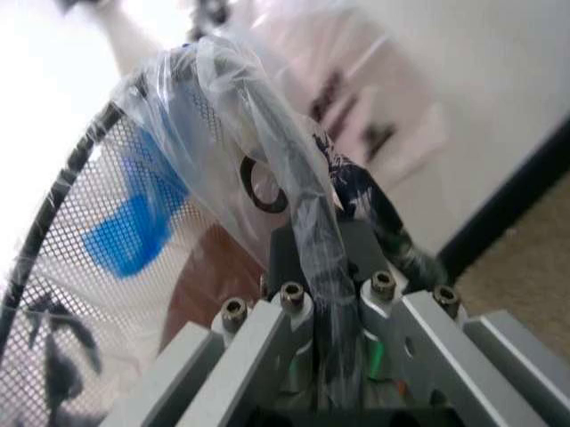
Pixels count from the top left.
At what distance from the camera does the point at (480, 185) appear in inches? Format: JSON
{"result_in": 15.5}
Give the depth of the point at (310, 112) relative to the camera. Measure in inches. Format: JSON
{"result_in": 12.9}
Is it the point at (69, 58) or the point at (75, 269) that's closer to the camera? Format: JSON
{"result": "point at (75, 269)"}
